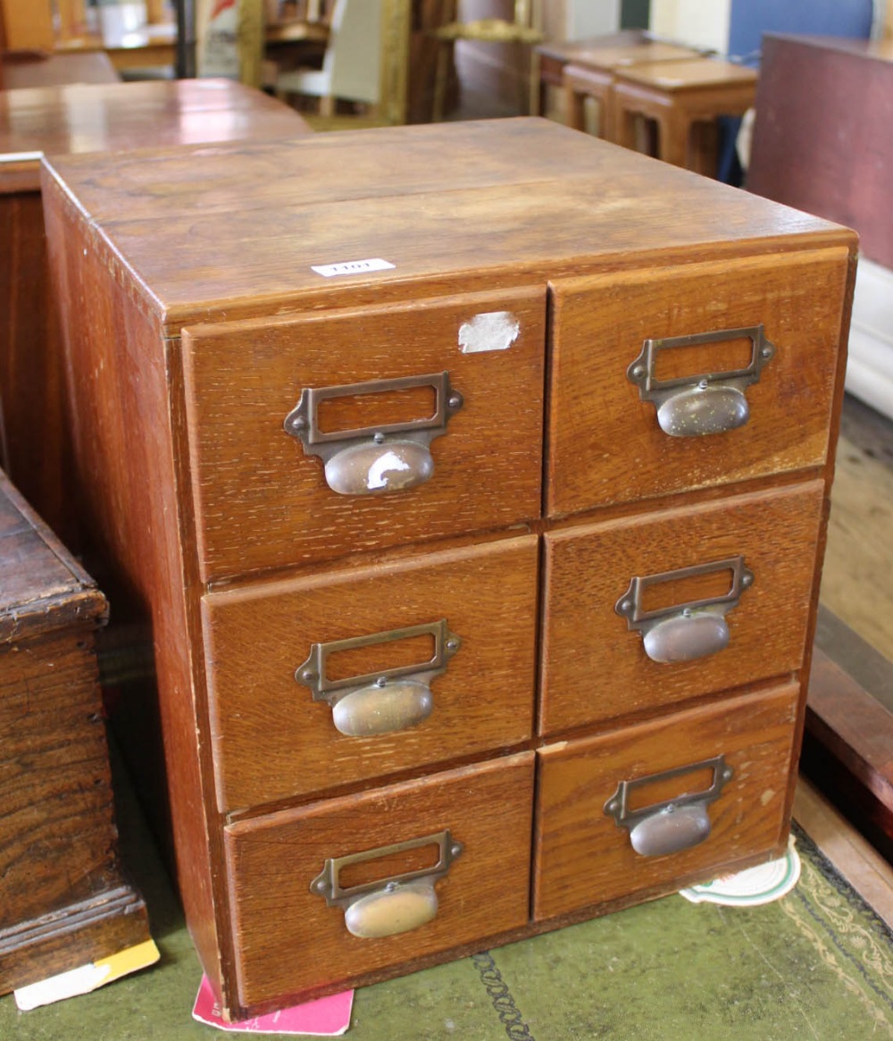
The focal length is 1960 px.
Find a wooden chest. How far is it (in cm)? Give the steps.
Pixel: (451, 525)
Endpoints: (413, 132), (488, 944)
Apparent size = √((488 - 413)² + (944 - 132)²) = 815 px
True size ≈ 41.7 cm
Depth = focal length × true size / apparent size = 1960 × 41.7 / 815 = 100.3 cm
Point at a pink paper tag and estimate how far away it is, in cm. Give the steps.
Pixel: (282, 1020)
Endpoints: (193, 1011), (349, 1018)
Apparent size = √((349 - 193)² + (1018 - 1011)²) = 156 px
True size ≈ 8.5 cm
Depth = focal length × true size / apparent size = 1960 × 8.5 / 156 = 106.8 cm
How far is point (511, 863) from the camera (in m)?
1.08
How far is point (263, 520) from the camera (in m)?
0.93
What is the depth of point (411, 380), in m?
0.93
